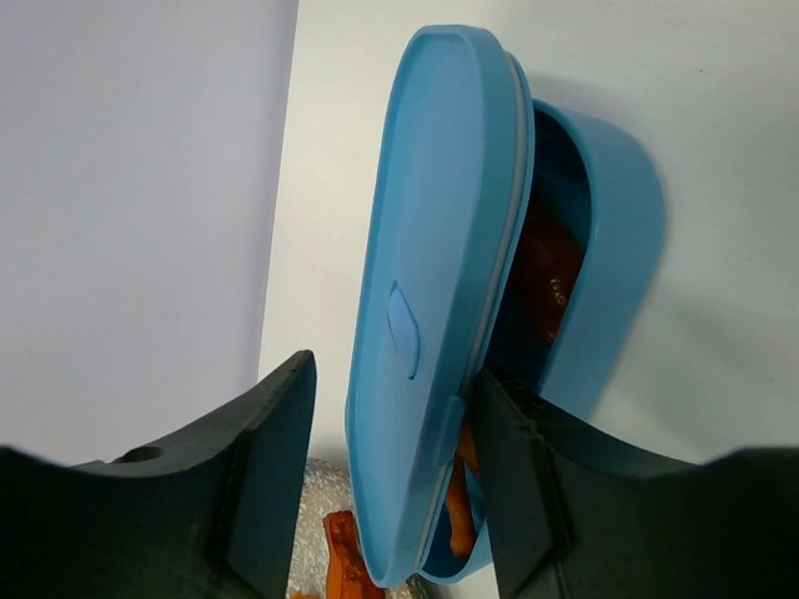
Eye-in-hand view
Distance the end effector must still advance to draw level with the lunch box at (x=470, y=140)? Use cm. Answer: 2.3 cm
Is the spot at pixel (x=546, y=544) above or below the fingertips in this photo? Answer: below
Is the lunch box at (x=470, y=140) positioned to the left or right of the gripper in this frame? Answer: right
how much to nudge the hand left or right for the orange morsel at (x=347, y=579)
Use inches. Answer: left: 1.2 in
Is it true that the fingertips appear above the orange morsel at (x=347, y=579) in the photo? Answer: yes
